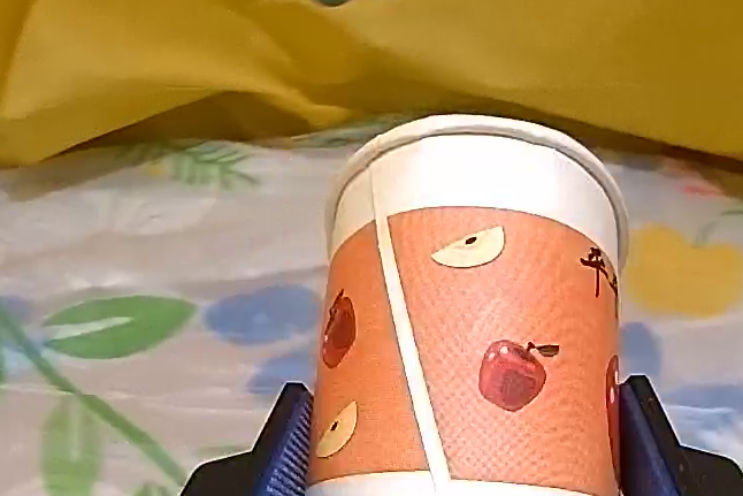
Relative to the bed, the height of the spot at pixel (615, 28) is 3.2 inches.
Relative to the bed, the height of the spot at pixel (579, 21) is 3.1 inches.
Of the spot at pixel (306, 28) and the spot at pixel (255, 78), the spot at pixel (255, 78) is lower.
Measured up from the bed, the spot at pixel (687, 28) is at 3.6 inches.
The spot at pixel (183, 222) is 0.0 inches above the bed.
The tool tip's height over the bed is 3.5 inches.
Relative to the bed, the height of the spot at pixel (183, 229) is 0.0 inches.
